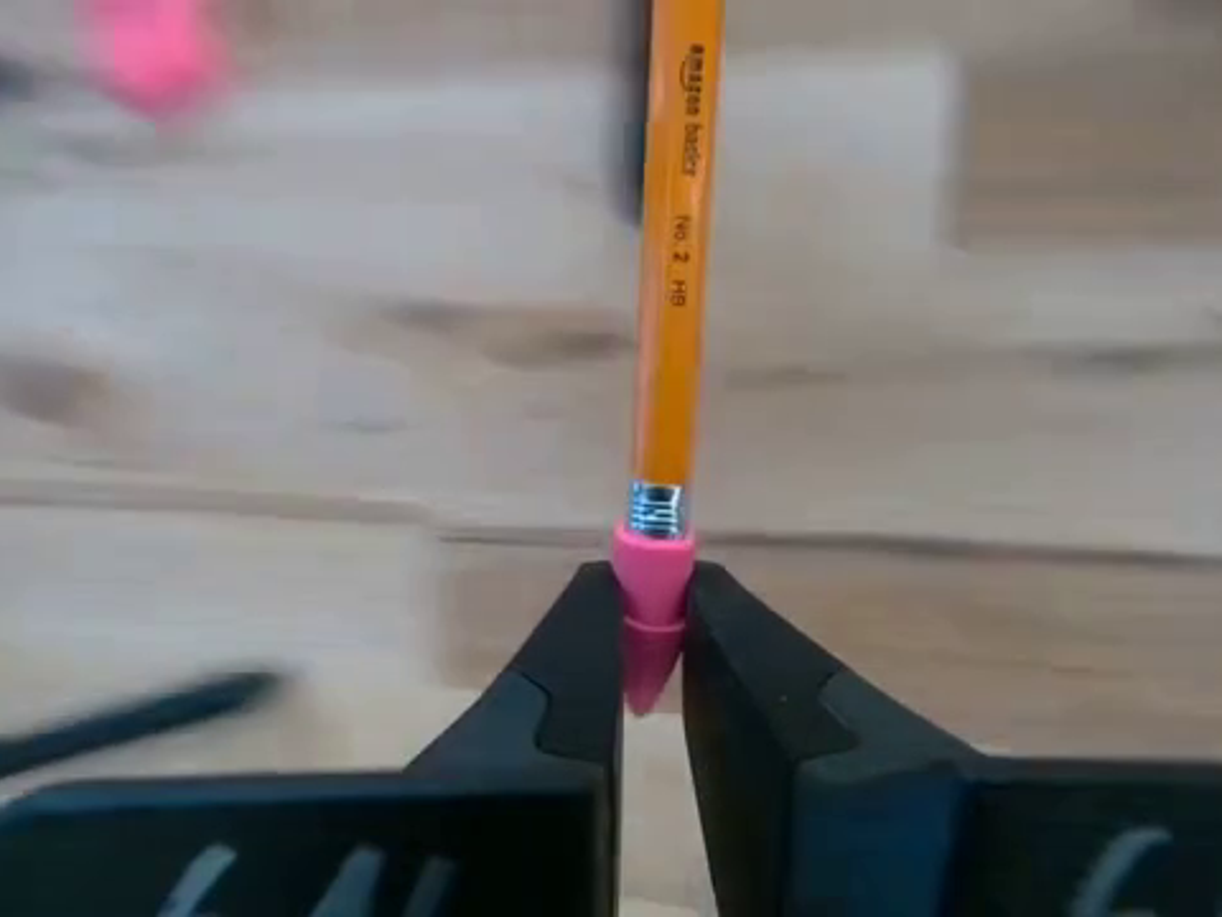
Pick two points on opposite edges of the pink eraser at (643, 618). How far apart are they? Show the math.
Actual size ≈ 2.1 cm
Endpoints: (630, 705), (656, 541)
Apparent size = √((656 - 630)² + (705 - 541)²) = 166 px
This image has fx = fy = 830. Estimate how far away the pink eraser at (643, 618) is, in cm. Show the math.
Distance from the camera = focal length × actual size / apparent size = 830 × 2.1 / 166 = 10.5 cm
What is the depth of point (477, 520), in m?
0.183
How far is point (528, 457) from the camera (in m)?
0.177
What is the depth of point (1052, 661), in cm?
16.3
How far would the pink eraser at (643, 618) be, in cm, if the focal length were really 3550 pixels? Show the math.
Distance from the camera = focal length × actual size / apparent size = 3550 × 2.1 / 166 = 44.9 cm
